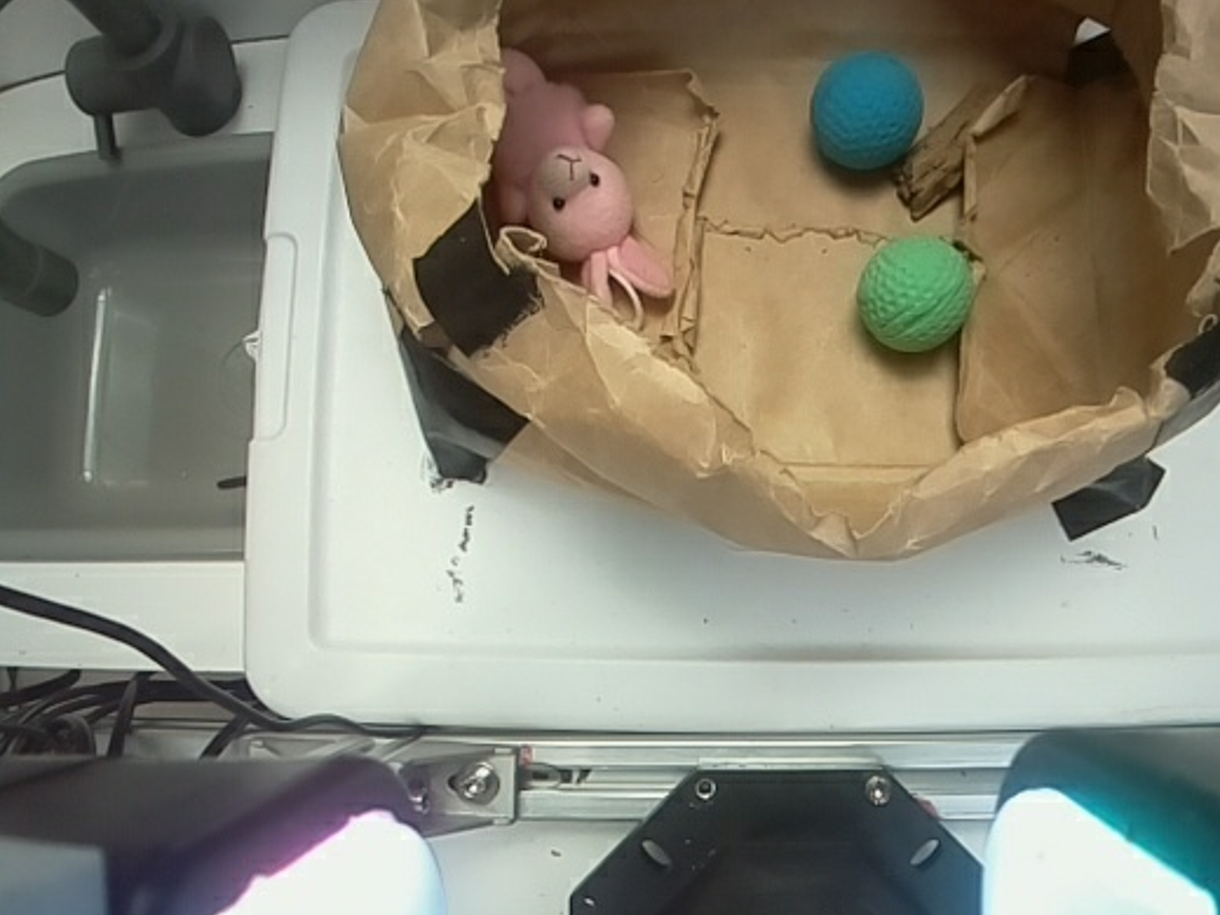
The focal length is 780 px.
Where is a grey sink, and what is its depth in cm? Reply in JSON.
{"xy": [111, 357], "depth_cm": 32.3}
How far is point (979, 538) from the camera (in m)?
0.288
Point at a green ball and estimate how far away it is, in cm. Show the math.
Location: (920, 294)
Edge pixels: (916, 235), (916, 353)
Size in pixels = 353 − 235 = 118 px
Actual size ≈ 4.0 cm
Depth = focal length × actual size / size in pixels = 780 × 4.0 / 118 = 26.4 cm
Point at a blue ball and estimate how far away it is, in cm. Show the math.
Location: (866, 111)
Edge pixels: (866, 52), (866, 172)
Size in pixels = 172 − 52 = 120 px
Actual size ≈ 4.0 cm
Depth = focal length × actual size / size in pixels = 780 × 4.0 / 120 = 26.0 cm
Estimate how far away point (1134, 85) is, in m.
0.272
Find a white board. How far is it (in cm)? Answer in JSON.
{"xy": [744, 618], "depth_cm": 28.7}
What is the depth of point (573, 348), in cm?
17.6
